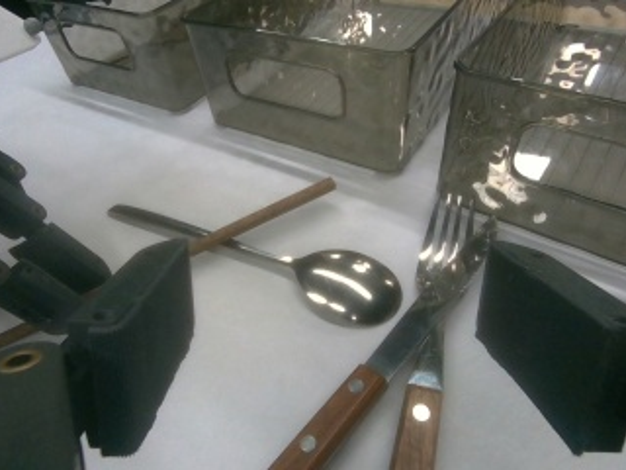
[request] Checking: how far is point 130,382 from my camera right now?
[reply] 64 mm
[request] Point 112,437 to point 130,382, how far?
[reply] 10 mm
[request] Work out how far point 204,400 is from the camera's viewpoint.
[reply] 175 mm
